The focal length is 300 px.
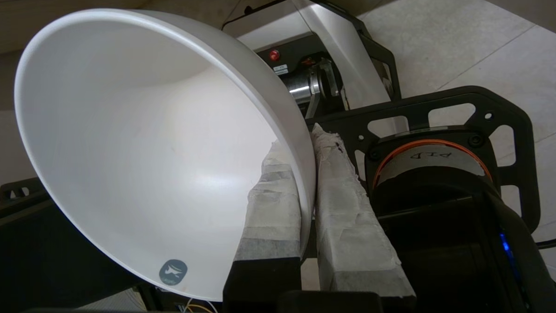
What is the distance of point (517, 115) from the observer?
0.246 m

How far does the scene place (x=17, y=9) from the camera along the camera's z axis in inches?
23.69

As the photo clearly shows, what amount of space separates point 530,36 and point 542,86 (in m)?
0.163

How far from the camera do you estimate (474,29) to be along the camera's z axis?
84.7cm

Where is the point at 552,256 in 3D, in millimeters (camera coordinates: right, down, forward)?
(1080, 393, 1150)

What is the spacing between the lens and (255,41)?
2.615 feet

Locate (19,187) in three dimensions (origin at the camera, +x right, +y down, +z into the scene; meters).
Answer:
(-0.464, 0.056, 0.534)

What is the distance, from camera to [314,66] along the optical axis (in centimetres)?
83.5

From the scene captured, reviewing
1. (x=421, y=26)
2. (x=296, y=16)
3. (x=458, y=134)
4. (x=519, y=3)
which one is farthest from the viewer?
(x=421, y=26)

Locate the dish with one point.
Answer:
(144,142)

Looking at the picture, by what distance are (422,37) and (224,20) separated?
653 millimetres

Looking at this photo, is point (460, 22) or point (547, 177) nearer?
point (460, 22)

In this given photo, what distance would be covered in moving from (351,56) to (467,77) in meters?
0.428

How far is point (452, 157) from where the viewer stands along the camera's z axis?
229 mm

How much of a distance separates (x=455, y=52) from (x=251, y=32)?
615 mm

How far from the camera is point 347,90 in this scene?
2.656 ft

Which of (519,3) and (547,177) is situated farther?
(547,177)

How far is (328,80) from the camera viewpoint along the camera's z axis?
2.783 feet
